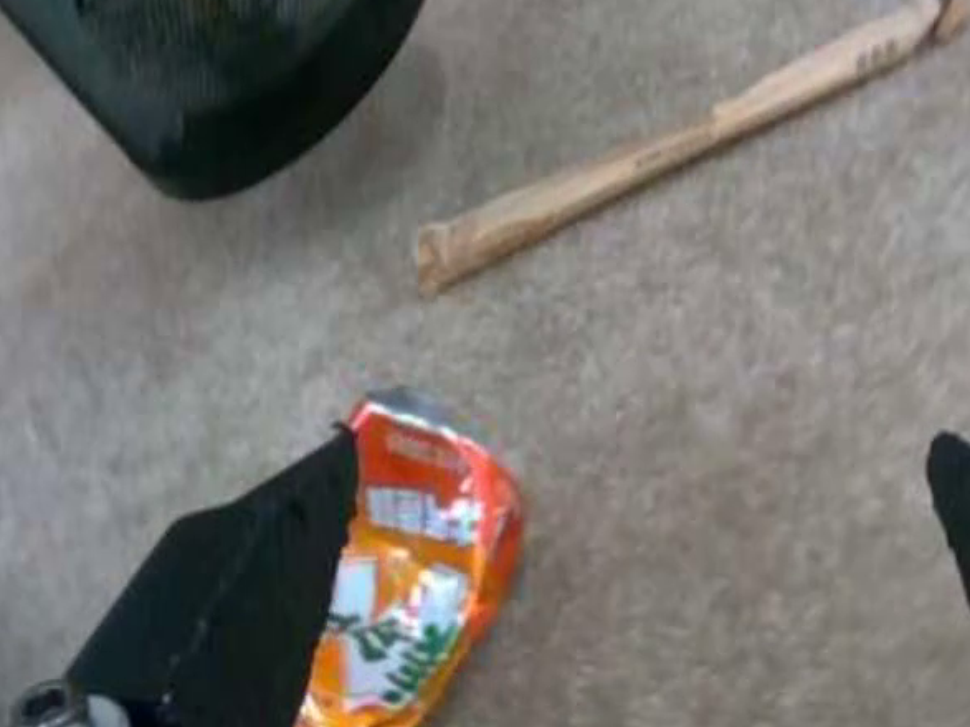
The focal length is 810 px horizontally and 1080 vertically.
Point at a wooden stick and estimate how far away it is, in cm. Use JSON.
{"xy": [684, 141], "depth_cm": 36.9}
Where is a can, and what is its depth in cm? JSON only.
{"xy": [408, 612], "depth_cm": 24.7}
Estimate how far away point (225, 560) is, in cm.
9.5
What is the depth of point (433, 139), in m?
0.45
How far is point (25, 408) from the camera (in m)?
0.42
